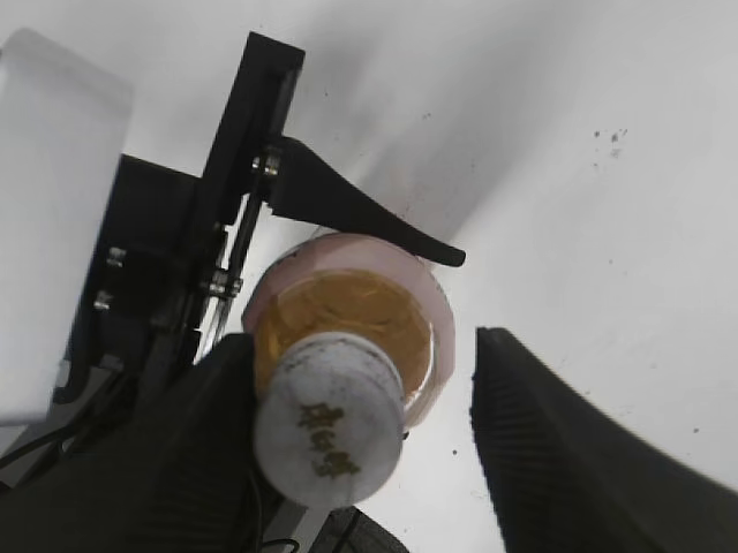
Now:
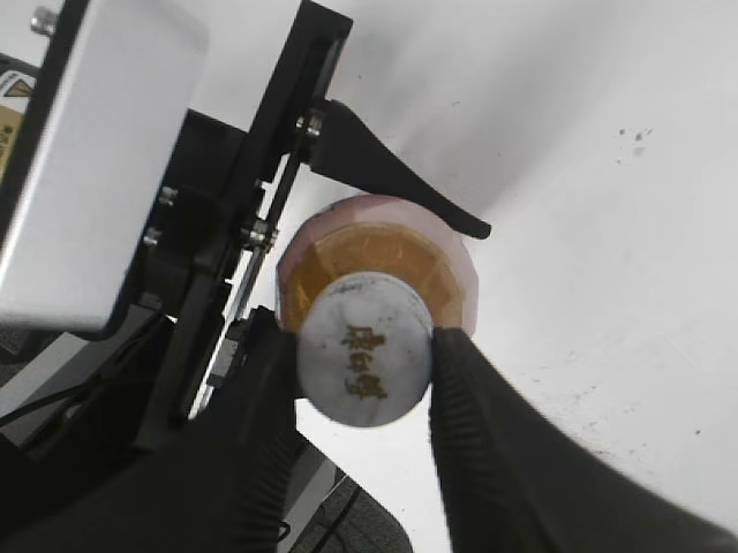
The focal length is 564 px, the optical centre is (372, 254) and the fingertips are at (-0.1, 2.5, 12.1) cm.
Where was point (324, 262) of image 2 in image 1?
[286, 316]
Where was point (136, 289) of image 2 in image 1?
[94, 353]
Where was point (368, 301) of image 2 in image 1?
[316, 375]
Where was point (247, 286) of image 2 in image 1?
[216, 332]
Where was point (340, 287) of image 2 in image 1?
[288, 363]
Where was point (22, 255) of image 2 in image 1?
out of view
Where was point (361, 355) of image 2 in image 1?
[322, 434]
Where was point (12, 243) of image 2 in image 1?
out of view
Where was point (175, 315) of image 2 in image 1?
[138, 375]
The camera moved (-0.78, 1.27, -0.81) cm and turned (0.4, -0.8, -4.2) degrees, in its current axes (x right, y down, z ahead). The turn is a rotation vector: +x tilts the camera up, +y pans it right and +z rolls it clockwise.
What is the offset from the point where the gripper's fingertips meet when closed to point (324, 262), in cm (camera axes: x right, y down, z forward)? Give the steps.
In image 1: (286, 316)
Lens distortion: small
Without the rotation = (286, 316) rotated by (-0.4, 0.8, 4.2) degrees = (290, 314)
Parallax in y = 314 - 262 = 52 px
Pixels from centre = 314 - 254 = 60 px
Depth = (focal length × move down - pixels from centre × move ahead) / parallax = (564 × 1.27 - 60 × (-0.81)) / 52 = (716.28 - (-48.6)) / 52 = 764.88 / 52 = 14.7 cm
Right of the camera = (x - centre x) × depth / focal length = (324 - 372) × 14.7 / 564 = -1.3 cm
Down from the camera = (y - centre y) × depth / focal length = (262 - 254) × 14.7 / 564 = 0.2 cm
Offset = (right, down, depth) - fingertips = (-1.3, 0.2, 14.7) - (-0.1, 2.5, 12.1) = (-1.2, -2.3, 2.6) cm
Between the fingers? no
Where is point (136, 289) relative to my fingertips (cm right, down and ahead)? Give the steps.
In image 1: (94, 353)
Lens distortion: small
Without the rotation = (94, 353) rotated by (-0.4, 0.8, 4.2) degrees = (97, 336)
Parallax in y = 336 - 289 = 47 px
Pixels from centre = 336 - 254 = 82 px
Depth = (focal length × move down - pixels from centre × move ahead) / parallax = (564 × 1.27 - 82 × (-0.81)) / 47 = (716.28 - (-66.42)) / 47 = 782.7 / 47 = 16.7 cm
Right of the camera = (x - centre x) × depth / focal length = (136 - 372) × 16.7 / 564 = -7.0 cm
Down from the camera = (y - centre y) × depth / focal length = (289 - 254) × 16.7 / 564 = 1.0 cm
Offset = (right, down, depth) - fingertips = (-7.0, 1.0, 16.7) - (-0.1, 2.5, 12.1) = (-6.9, -1.5, 4.6) cm
Between the fingers? no
